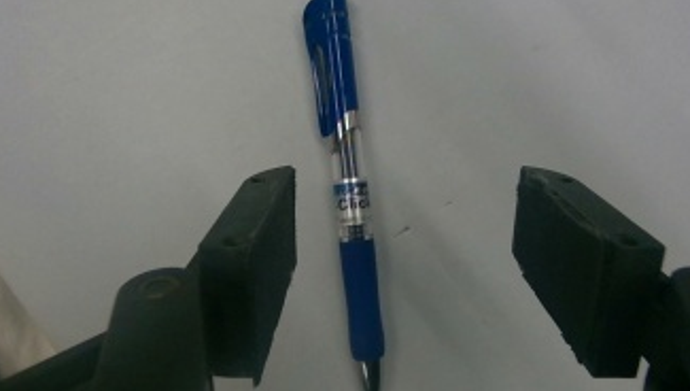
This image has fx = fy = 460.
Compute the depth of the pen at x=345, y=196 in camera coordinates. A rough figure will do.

156mm.

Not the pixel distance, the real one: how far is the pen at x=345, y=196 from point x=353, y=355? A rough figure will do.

53mm.

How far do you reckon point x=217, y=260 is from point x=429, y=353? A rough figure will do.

114mm.

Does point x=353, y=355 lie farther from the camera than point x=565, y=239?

Yes.

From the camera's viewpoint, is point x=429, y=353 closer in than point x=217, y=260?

No.

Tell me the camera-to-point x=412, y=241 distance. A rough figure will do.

163mm.

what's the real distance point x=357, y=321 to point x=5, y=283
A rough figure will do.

125mm.

